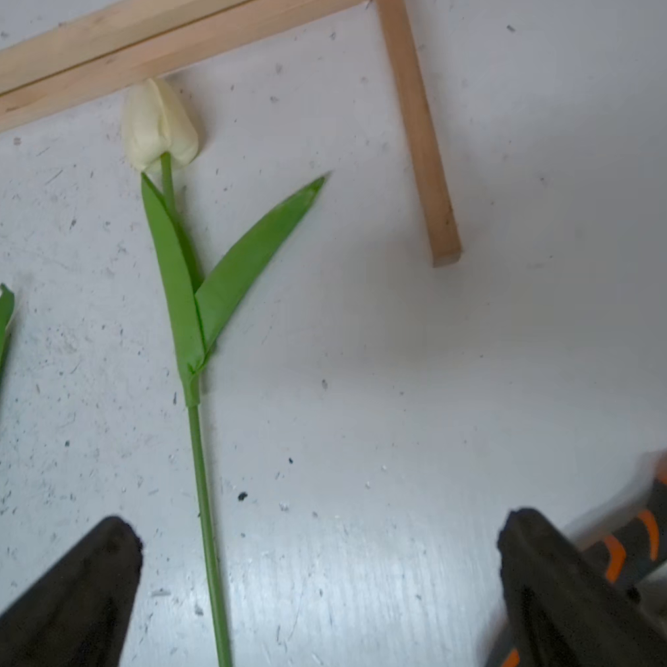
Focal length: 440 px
**Test: the cream tulip @ (x=157, y=130) width greater than 24 mm?**
yep

**Please tell me the depth of the cream tulip @ (x=157, y=130) as seen from the camera. (in mm)**
221 mm

